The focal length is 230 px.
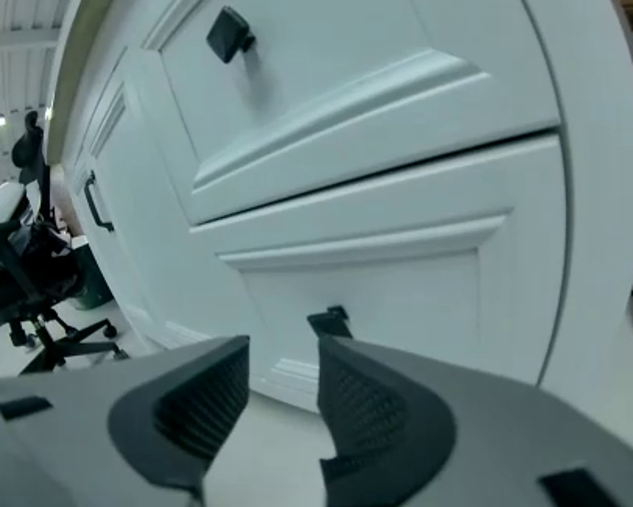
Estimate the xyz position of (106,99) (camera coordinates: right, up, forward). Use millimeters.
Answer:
(-275, 197, 197)

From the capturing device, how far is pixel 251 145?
0.470ft

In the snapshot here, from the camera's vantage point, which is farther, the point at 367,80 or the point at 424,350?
the point at 424,350

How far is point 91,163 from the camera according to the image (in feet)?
0.98

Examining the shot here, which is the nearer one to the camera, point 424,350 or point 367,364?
point 367,364

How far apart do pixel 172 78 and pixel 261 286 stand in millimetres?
202

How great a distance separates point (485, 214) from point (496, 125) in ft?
0.14

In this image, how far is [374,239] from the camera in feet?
0.45

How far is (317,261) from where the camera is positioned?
0.543 ft

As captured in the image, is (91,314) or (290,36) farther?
(91,314)

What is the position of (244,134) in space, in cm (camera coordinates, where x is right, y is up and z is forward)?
(-4.9, 8.2, 14.4)

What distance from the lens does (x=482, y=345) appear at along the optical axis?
0.14m

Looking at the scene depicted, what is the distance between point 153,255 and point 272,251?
0.761 feet

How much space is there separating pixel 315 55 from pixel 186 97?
11.8 cm

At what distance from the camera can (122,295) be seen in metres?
0.52

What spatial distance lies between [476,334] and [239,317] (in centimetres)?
21.9

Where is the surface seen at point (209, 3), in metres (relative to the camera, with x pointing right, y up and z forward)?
(-0.072, 0.175, 0.100)

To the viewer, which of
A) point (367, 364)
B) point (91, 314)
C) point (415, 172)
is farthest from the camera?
point (91, 314)

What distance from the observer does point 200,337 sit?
0.34 m

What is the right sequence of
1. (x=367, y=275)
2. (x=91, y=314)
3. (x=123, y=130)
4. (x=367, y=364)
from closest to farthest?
1. (x=367, y=364)
2. (x=367, y=275)
3. (x=123, y=130)
4. (x=91, y=314)

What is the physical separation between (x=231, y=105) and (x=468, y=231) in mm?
167

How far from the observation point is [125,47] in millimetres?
146

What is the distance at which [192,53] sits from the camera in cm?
12.5
